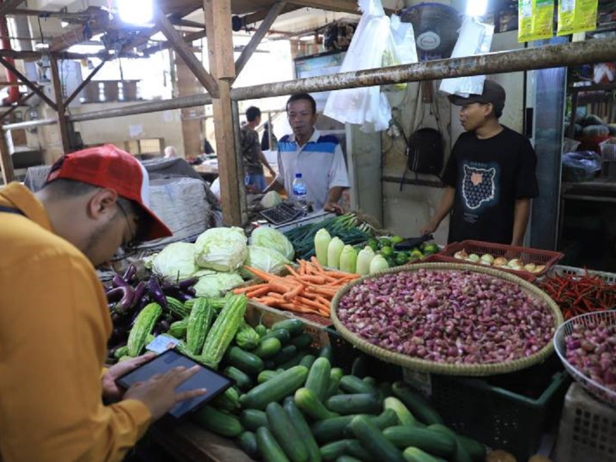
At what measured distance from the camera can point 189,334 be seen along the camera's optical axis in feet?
7.81

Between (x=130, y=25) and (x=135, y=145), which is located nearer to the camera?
(x=130, y=25)

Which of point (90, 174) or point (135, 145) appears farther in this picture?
point (135, 145)

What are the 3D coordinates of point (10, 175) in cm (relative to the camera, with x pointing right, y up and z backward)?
(-491, 91, -756)

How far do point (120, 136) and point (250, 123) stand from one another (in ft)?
17.2

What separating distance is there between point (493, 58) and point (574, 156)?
4.42 metres

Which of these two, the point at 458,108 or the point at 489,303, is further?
the point at 458,108

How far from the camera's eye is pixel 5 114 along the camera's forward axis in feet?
25.0

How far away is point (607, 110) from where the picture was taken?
948 cm

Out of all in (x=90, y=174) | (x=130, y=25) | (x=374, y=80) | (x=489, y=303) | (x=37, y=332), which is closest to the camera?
(x=37, y=332)

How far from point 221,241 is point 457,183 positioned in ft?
6.83

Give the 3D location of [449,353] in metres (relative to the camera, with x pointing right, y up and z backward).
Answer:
(0.55, -0.48, -1.83)

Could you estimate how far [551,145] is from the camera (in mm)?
5101

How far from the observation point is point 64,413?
1160 mm

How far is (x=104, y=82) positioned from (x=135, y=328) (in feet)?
36.3

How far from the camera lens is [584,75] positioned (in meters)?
6.58

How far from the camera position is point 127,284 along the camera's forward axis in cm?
302

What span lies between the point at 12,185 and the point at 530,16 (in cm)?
331

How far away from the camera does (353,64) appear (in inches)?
151

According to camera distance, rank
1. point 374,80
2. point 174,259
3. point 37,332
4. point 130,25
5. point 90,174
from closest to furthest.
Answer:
point 37,332 → point 90,174 → point 374,80 → point 174,259 → point 130,25

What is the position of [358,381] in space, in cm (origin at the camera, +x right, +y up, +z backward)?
(21, -64, -197)

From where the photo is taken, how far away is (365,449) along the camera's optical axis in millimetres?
1607

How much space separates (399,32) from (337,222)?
5.59ft
